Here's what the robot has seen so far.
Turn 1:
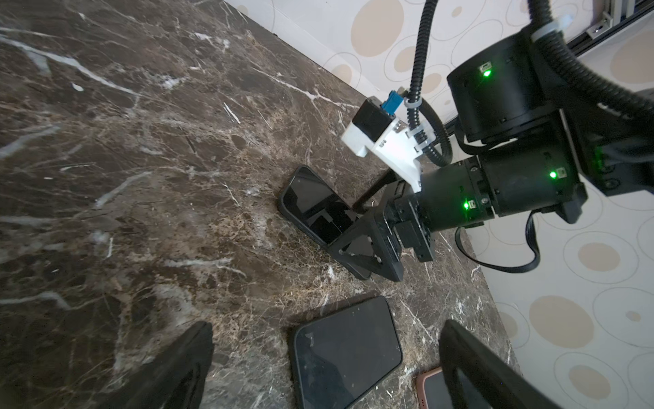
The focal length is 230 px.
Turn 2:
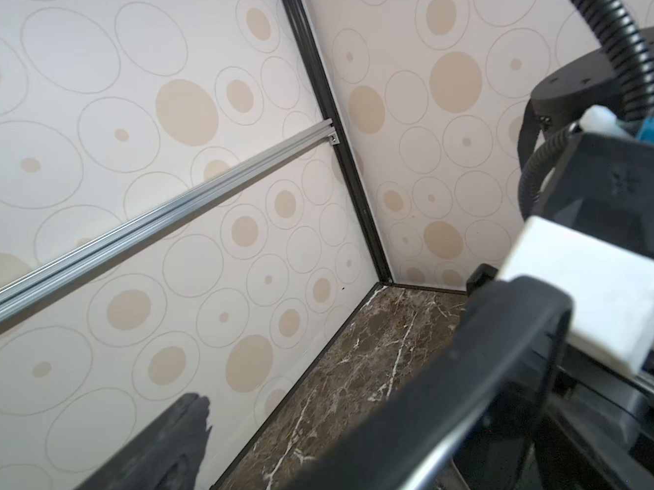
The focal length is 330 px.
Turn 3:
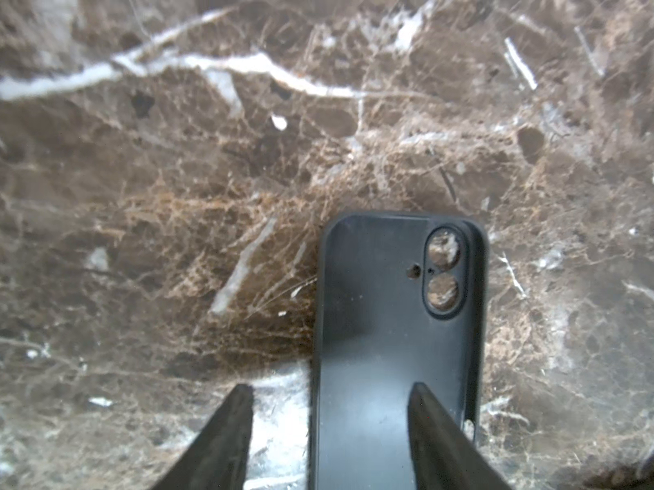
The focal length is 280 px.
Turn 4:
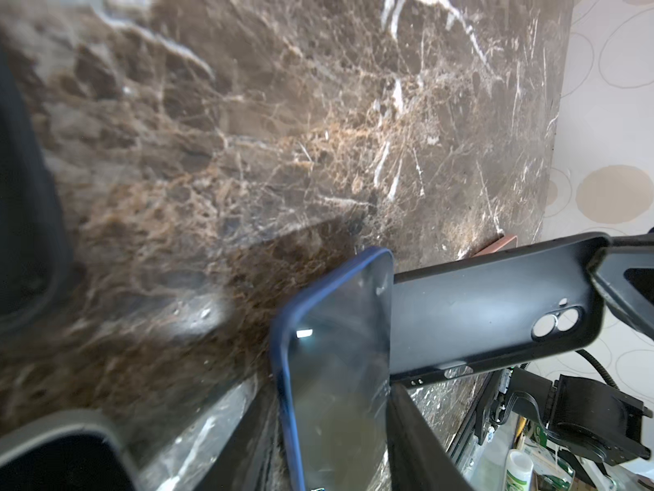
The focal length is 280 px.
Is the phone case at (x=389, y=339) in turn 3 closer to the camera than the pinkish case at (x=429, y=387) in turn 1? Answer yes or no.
Yes.
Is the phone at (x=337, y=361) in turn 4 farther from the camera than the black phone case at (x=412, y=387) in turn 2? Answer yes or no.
Yes.
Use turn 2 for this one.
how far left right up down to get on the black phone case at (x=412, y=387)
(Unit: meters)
right: 0.01 and up: 0.04
